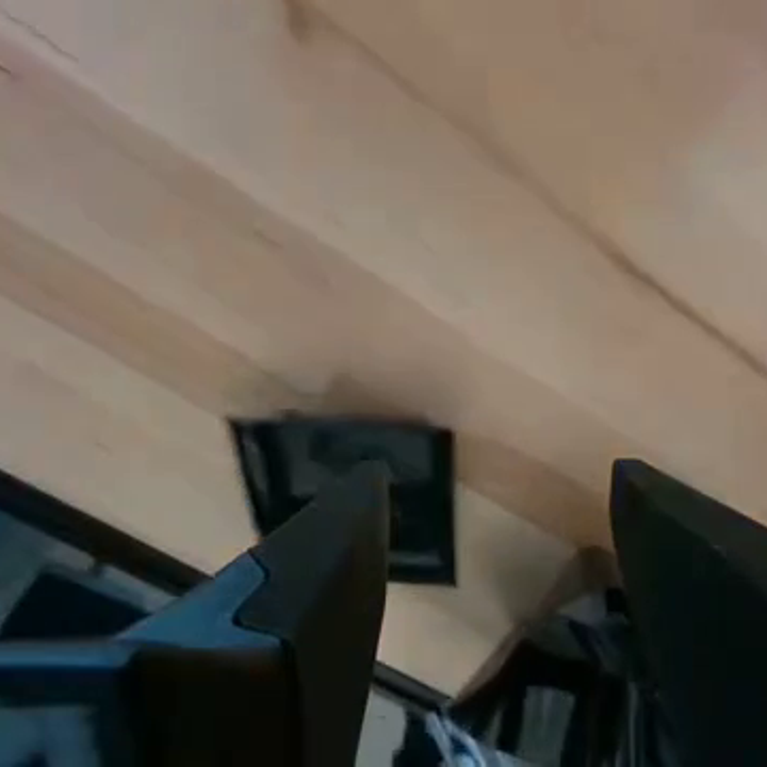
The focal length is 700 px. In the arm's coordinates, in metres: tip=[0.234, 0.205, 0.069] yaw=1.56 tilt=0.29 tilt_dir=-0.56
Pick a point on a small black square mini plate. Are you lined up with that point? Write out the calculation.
Small black square mini plate: pixel (295, 448)
Spot straight below the gripper: (541, 281)
Gap right in the image ≈ -0.067 m
Gap up in the image ≈ -0.056 m
Image right, in the arm's axes = (cos(yaw), sin(yaw)) = (cos(1.56), sin(1.56)) = (0.011, 1.000)
Image up, in the arm's axes = (-sin(yaw), cos(yaw)) = (-1.000, 0.011)
Move = gap right * image right + gap up * image up = -0.067 * (0.011, 1.000) + (-0.056) * (-1.000, 0.011) = (0.055, -0.068) m
Target = tip + move = (0.234, 0.205) + (0.055, -0.068) = (0.289, 0.137) m
Distance to move = sqrt(0.055^2 + (-0.068)^2) = 0.087 m
Lined up (within 0.02 m)? 0.087 >= 0.02, so no
